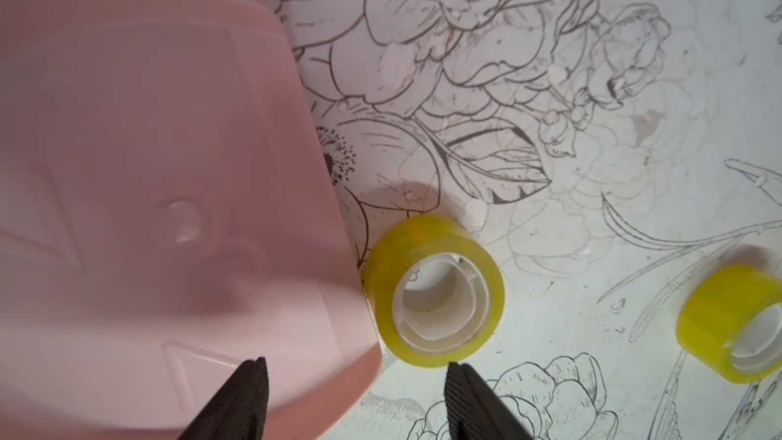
**Horizontal alignment with the small glossy yellow tape roll seen at column 739, row 345 requires moving which way, left or right?
1) right 2) left**
1)

**Along the approach vector, what's the offset from the TCP to the small glossy yellow tape roll seen at column 739, row 345?
1) 1.8 centimetres 2) 3.4 centimetres 3) 11.2 centimetres 4) 6.1 centimetres**
2)

